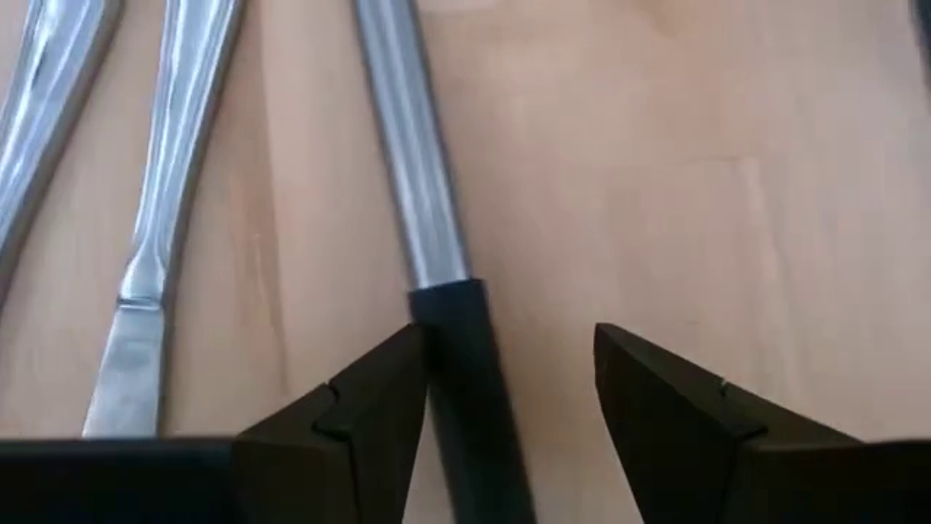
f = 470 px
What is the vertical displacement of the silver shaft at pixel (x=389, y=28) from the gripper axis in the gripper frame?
Up: 3 inches

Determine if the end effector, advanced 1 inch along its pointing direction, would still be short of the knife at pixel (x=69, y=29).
Yes

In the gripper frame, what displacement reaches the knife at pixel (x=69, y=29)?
Left: 4 inches / up: 3 inches / forward: 1 inch

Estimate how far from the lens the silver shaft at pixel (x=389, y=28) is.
About 5 inches

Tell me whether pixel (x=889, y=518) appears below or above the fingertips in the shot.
Below

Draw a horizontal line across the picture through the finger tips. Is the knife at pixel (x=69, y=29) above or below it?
Above

